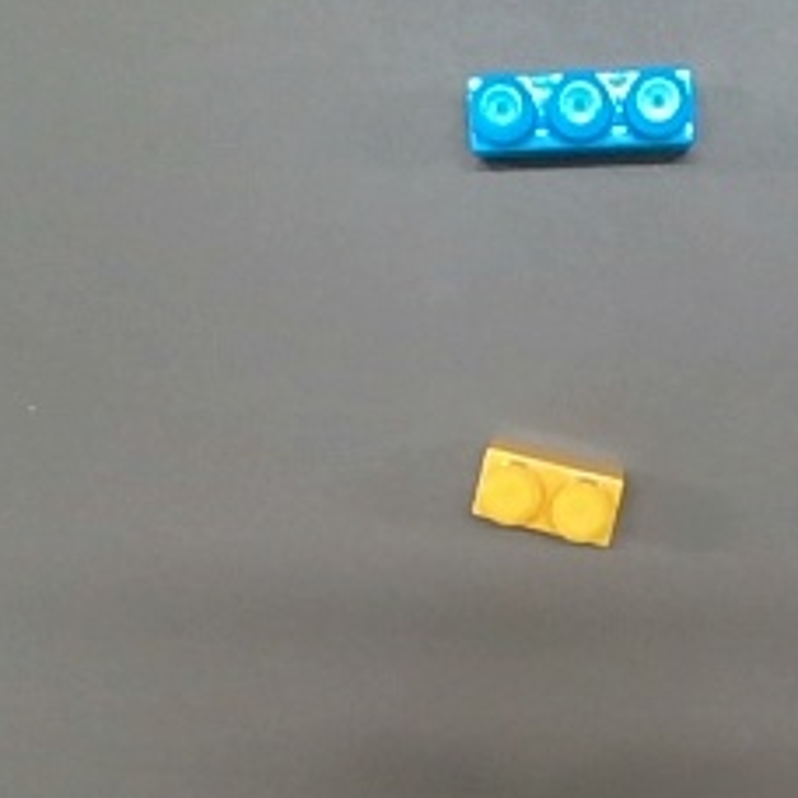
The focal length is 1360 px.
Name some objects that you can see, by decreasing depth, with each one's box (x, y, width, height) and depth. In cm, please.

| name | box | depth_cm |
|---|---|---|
| yellow toy brick | [472, 444, 151, 102] | 59.7 |
| blue toy brick | [466, 63, 234, 98] | 55.9 |

